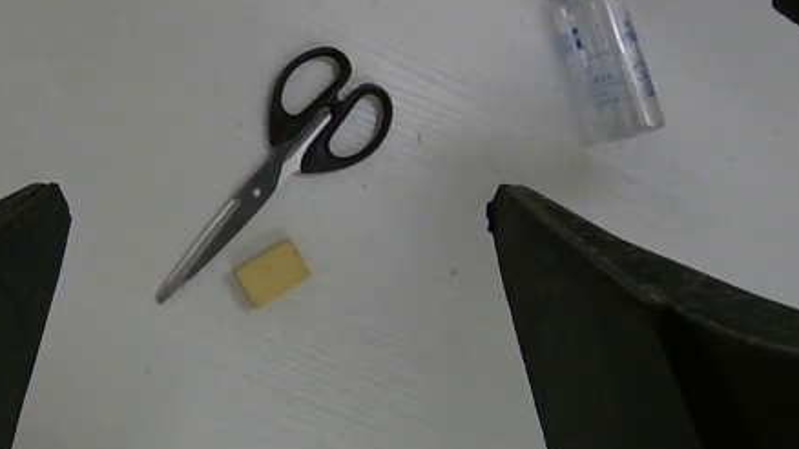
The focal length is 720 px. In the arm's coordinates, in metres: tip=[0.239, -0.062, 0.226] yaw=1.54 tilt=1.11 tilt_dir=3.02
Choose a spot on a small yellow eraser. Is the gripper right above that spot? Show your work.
Small yellow eraser: at (269, 272)
Spot straight below the gripper: (217, 246)
Gap right in the picture: about 0.025 m
Gap up in the picture: about -0.013 m
Picture right, in the arm's axes = (cos(yaw), sin(yaw)) = (cos(1.54), sin(1.54)) = (0.031, 1.000)
Picture up, in the arm's axes = (-sin(yaw), cos(yaw)) = (-1.000, 0.031)
Move = gap right * picture right + gap up * picture up = 0.025 * (0.031, 1.000) + (-0.013) * (-1.000, 0.031) = (0.014, 0.025) m
Goal = tip + move = (0.239, -0.062) + (0.014, 0.025) = (0.253, -0.037) m
Length of the move = sqrt(0.014^2 + 0.025^2) = 0.029 m
Lined up (within 0.02 m)? 0.029 >= 0.02, so no
